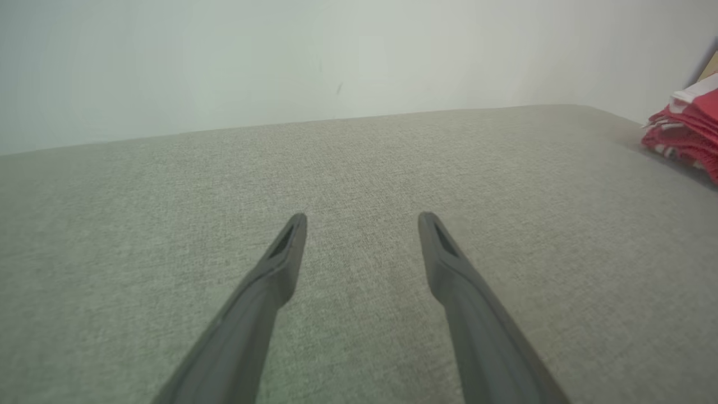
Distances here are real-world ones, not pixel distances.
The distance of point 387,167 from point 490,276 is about 114mm.
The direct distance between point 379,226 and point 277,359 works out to 88mm.
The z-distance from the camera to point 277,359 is 102mm.
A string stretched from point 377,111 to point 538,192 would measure 388mm.
